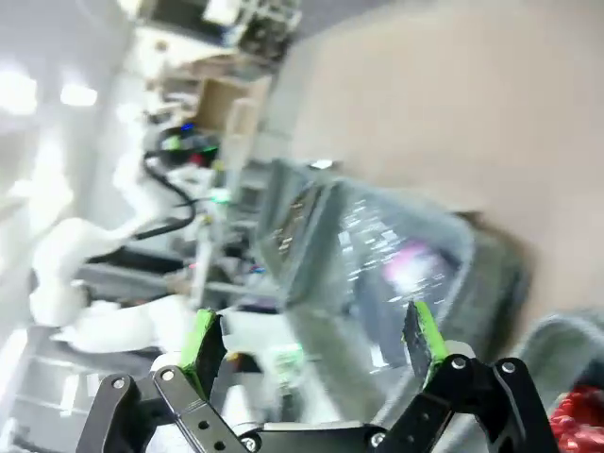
From the spot at (16, 243), how far is the spot at (260, 81) in m? -> About 2.64 m
Which sits closer to the camera, the spot at (210, 29) or the spot at (260, 81), in this frame? -> The spot at (260, 81)
Give an estimate of the distance between the spot at (8, 172) and the spot at (286, 172). Use m. -> About 2.75 m
